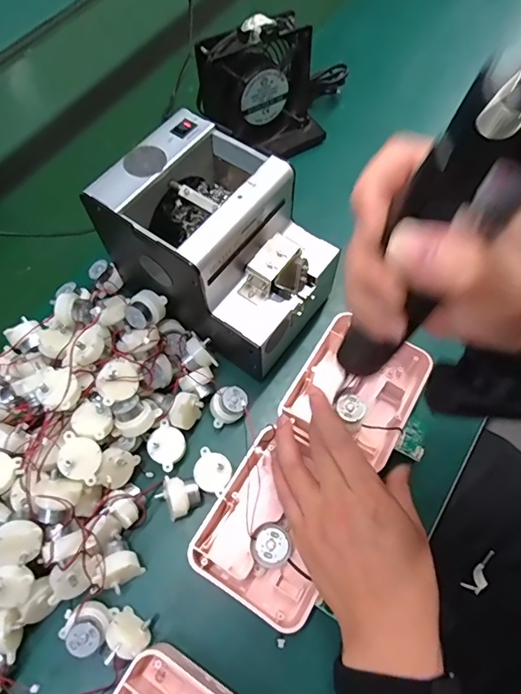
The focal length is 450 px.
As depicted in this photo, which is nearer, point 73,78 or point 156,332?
point 156,332

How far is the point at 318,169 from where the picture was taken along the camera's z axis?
641mm

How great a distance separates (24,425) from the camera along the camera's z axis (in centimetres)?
38.8

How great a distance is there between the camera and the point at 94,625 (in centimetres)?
33.2

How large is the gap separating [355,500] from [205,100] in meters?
0.459

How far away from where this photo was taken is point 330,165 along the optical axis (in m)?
0.644

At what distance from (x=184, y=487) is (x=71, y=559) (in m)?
0.096

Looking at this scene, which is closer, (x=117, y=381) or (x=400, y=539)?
(x=400, y=539)

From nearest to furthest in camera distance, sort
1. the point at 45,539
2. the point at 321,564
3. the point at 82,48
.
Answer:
the point at 321,564 → the point at 45,539 → the point at 82,48

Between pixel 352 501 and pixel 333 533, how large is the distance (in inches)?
0.97

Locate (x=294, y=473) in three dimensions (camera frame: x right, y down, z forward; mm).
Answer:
(25, 93, 331)

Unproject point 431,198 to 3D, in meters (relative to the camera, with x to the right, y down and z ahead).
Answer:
(0.070, -0.061, 0.183)

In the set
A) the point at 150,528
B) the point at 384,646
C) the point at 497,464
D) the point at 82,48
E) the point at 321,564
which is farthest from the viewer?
the point at 82,48

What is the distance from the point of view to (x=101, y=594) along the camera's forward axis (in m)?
0.358

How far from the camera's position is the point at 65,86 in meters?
1.023

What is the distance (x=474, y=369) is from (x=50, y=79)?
1.134 meters

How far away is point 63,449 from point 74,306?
5.61 inches

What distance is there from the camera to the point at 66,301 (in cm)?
42.1

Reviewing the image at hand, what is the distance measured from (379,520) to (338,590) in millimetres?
53

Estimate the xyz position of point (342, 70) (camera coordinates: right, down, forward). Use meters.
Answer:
(0.107, -0.362, 0.584)

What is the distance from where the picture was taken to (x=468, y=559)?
1.568 feet

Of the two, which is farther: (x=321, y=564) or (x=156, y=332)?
(x=156, y=332)

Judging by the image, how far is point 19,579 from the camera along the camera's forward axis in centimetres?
31.9
